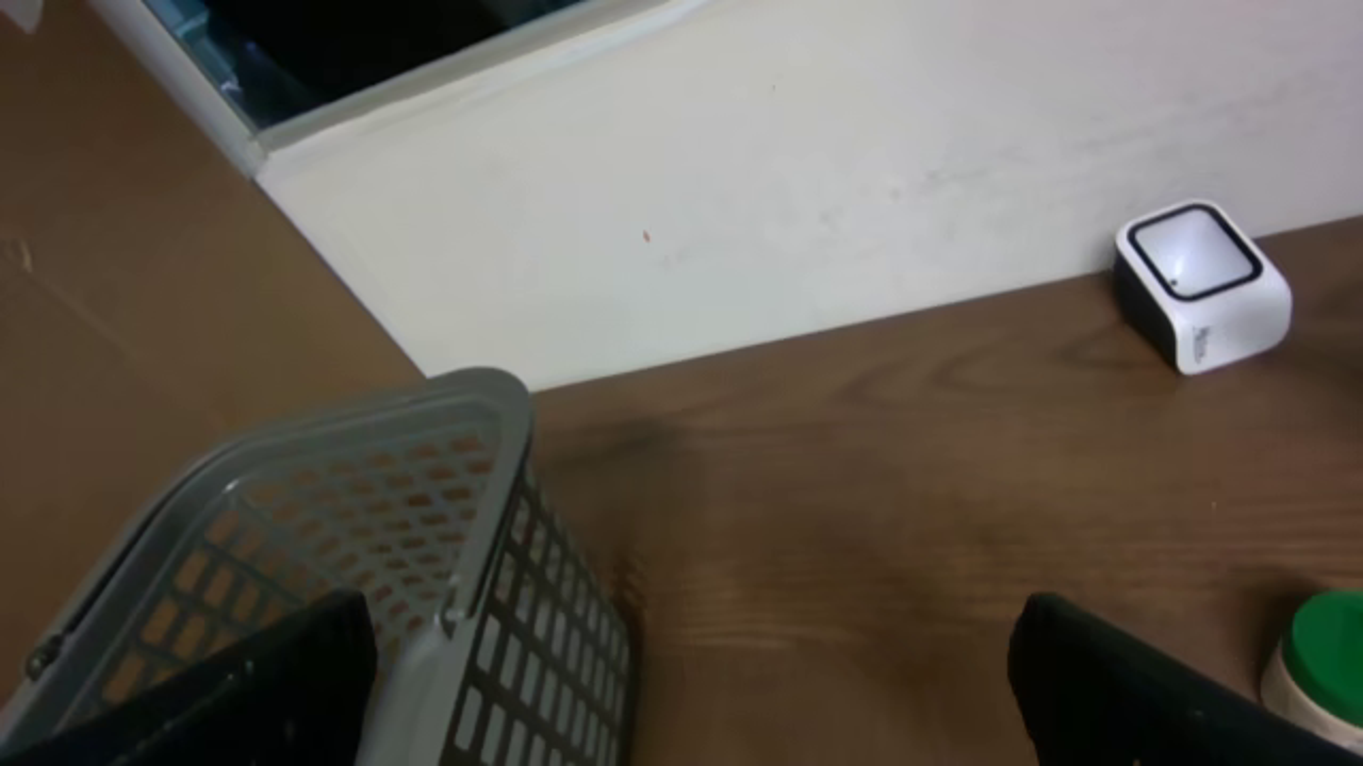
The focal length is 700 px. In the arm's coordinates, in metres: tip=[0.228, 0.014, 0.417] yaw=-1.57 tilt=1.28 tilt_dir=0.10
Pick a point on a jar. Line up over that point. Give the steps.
Jar: pixel (1312, 673)
Going straight down, the gripper lands: below the image
Gap right in the image ~ 0.212 m
Gap up in the image ~ 0.102 m
Image right, in the arm's axes = (cos(yaw), sin(yaw)) = (cos(-1.57), sin(-1.57)) = (0.001, -1.000)
Image up, in the arm's axes = (-sin(yaw), cos(yaw)) = (1.000, 0.001)
Move = gap right * image right + gap up * image up = 0.212 * (0.001, -1.000) + 0.102 * (1.000, 0.001) = (0.102, -0.212) m
Target = tip + move = (0.228, 0.014) + (0.102, -0.212) = (0.330, -0.198) m
Length of the move = sqrt(0.102**2 + (-0.212)**2) = 0.235 m
Lined up before moving (within 0.02 m)? 0.235 >= 0.02, so no
